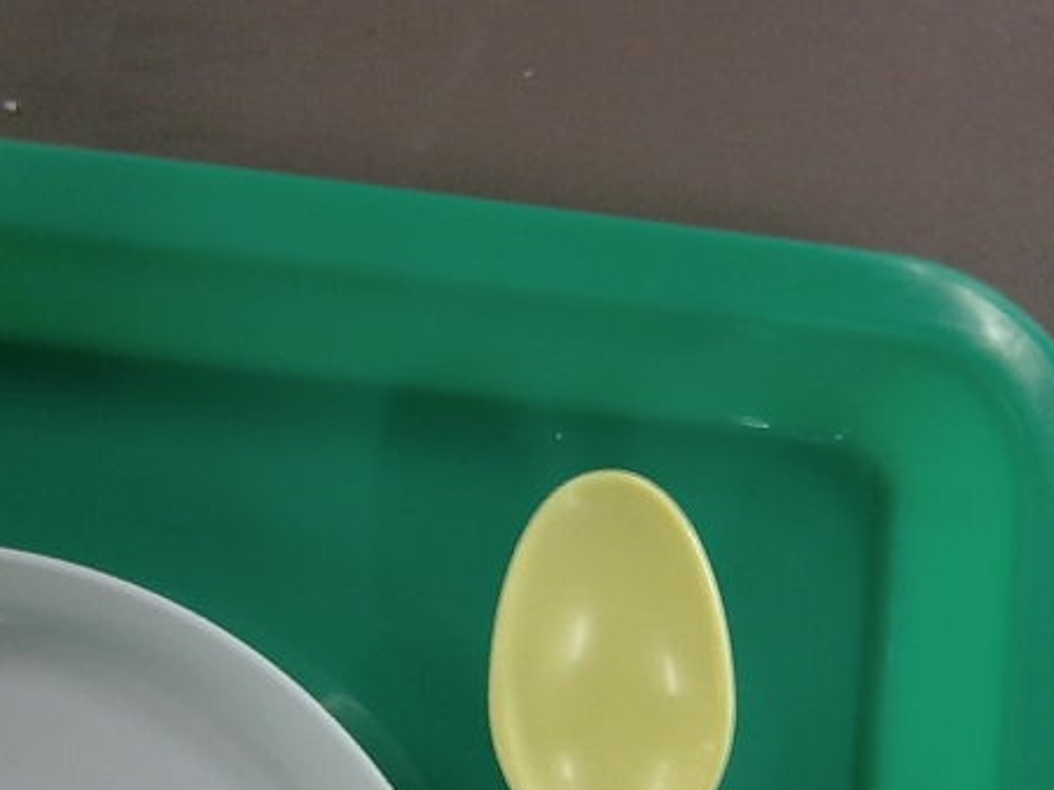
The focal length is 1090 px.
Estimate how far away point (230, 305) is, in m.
0.177
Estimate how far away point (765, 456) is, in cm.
19.8
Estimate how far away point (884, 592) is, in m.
0.194
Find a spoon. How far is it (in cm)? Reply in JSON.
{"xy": [615, 683], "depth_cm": 15.8}
